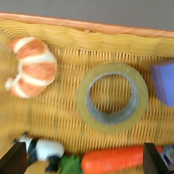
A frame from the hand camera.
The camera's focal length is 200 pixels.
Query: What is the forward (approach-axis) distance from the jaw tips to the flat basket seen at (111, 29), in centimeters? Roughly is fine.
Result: 13 centimeters
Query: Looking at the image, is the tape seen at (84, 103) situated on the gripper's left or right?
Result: Left
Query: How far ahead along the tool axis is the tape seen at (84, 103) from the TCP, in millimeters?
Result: 149 millimeters
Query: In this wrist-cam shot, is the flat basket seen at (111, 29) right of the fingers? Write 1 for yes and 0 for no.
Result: 1
